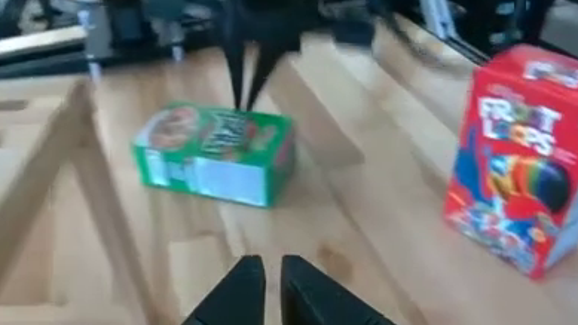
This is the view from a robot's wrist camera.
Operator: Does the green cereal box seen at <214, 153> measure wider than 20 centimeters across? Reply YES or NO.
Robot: NO
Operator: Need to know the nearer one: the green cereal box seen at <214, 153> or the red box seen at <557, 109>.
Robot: the red box
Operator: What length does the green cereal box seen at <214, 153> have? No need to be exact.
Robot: 13 centimeters
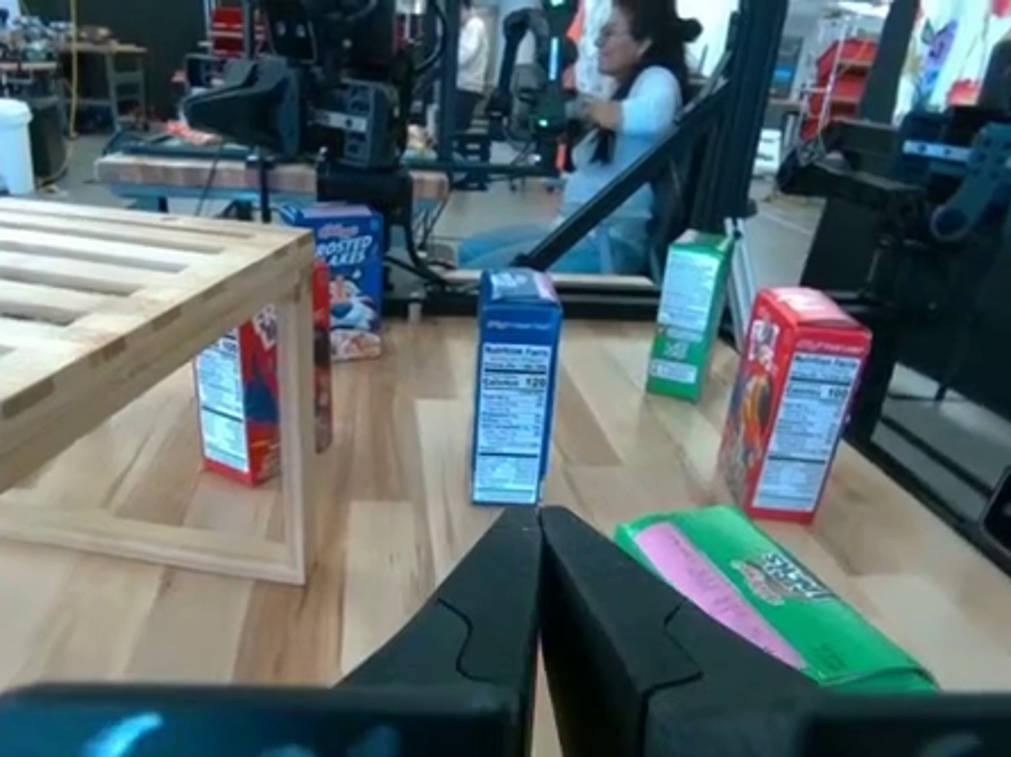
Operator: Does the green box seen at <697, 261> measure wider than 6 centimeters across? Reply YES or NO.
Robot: NO
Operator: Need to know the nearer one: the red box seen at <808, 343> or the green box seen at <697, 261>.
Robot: the red box
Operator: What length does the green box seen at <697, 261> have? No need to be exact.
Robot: 13 centimeters
